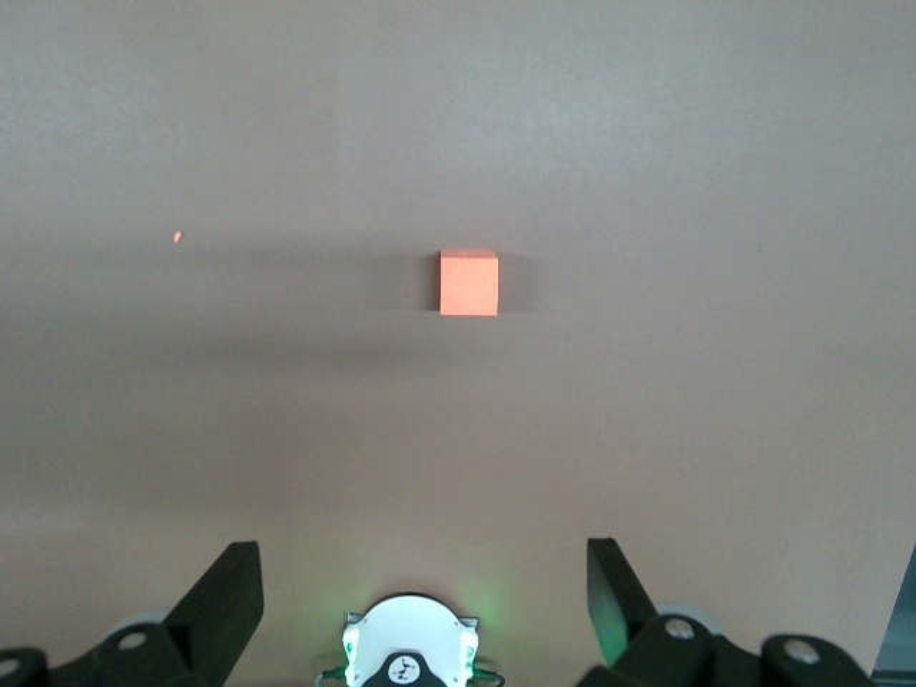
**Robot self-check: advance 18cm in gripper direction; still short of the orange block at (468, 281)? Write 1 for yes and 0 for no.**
1

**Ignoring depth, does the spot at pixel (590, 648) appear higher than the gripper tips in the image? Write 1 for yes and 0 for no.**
0.

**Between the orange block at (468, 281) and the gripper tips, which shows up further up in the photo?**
In the photo, the orange block at (468, 281) appears further up.

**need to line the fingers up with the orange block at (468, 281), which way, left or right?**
The answer is right.

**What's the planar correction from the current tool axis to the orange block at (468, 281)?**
Move the gripper 2.2cm to the right and 7.8cm up.

